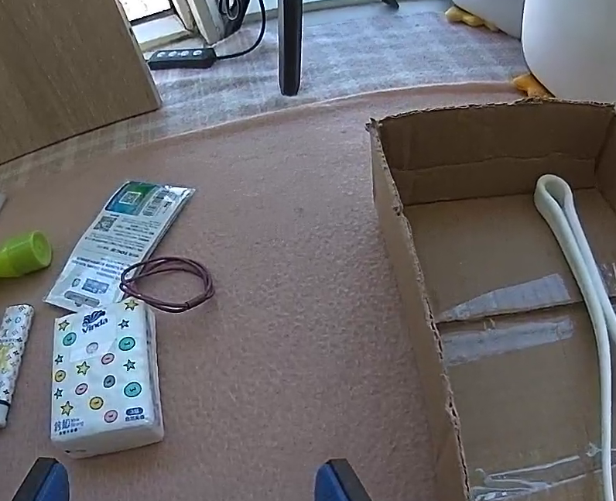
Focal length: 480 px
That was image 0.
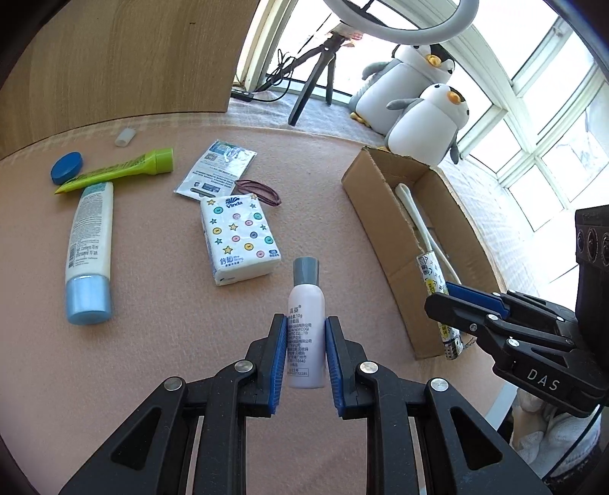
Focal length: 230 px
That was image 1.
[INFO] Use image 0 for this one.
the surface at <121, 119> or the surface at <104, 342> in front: The surface at <104, 342>.
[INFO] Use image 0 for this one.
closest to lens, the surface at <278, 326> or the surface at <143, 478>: The surface at <143, 478>.
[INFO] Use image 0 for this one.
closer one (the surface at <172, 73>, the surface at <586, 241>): The surface at <586, 241>.
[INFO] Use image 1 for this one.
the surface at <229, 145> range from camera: 265 mm.
